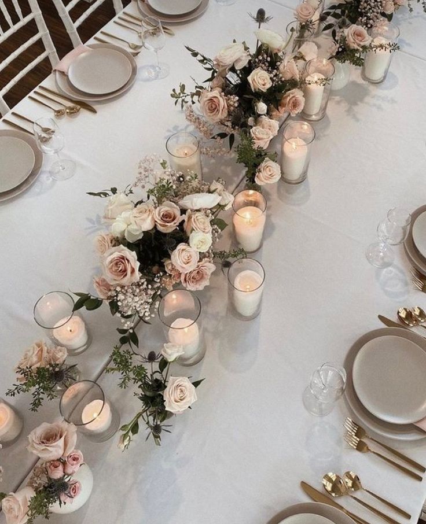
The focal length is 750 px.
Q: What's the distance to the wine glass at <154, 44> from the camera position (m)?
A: 2.113m
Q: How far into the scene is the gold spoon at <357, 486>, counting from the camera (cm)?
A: 155.6cm
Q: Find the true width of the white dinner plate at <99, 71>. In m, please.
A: 0.182m
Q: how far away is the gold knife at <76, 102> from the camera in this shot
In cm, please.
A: 211.2cm
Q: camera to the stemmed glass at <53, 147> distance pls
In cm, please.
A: 191.3cm
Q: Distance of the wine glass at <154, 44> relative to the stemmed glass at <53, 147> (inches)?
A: 17.6in
